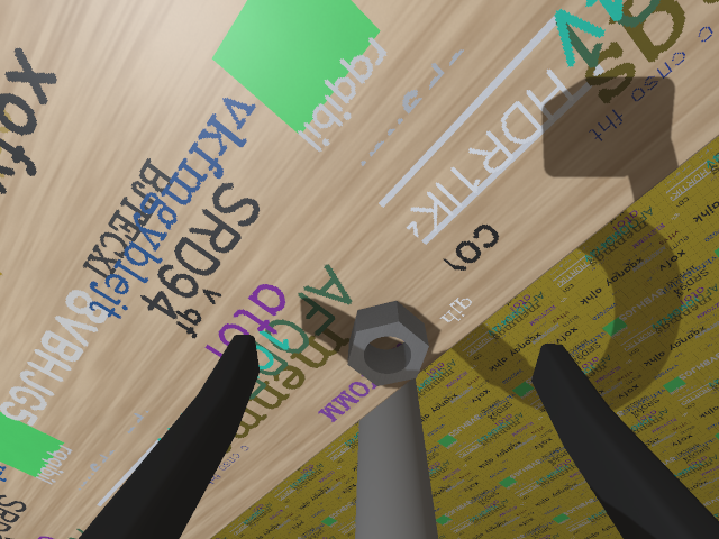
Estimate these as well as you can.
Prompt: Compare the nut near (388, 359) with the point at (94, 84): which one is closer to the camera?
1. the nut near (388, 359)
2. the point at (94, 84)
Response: 2

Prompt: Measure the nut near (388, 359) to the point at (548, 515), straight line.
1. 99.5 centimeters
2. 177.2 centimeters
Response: 2

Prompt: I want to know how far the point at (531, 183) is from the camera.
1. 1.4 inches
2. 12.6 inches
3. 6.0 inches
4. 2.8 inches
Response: 3

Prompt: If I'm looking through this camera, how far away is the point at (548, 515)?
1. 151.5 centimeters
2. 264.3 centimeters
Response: 1

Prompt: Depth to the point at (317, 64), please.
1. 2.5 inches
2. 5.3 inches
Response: 2

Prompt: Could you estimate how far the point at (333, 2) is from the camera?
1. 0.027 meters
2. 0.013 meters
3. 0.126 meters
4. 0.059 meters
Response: 3

